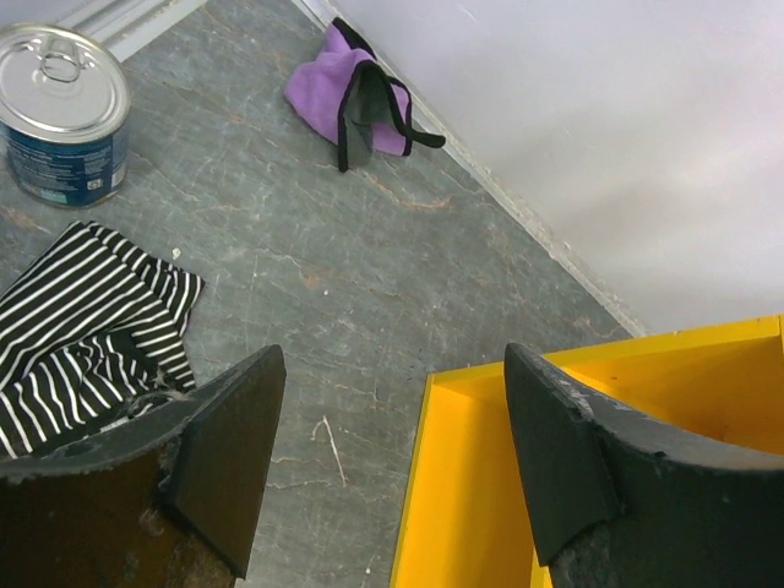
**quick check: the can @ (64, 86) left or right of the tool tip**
left

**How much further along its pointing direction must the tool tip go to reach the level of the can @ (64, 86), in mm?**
223 millimetres

